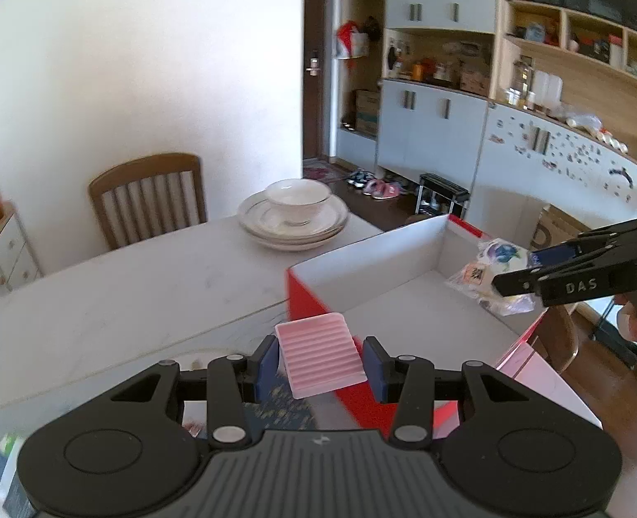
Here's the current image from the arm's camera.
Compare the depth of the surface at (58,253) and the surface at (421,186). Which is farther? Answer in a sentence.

It's the surface at (421,186).

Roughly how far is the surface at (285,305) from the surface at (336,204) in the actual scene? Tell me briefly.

Roughly 24.8 centimeters.

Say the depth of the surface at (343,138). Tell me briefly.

About 296.9 centimeters from the camera.

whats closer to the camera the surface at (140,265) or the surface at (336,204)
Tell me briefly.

the surface at (140,265)

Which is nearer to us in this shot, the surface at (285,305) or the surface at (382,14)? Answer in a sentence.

The surface at (285,305) is the nearer one.

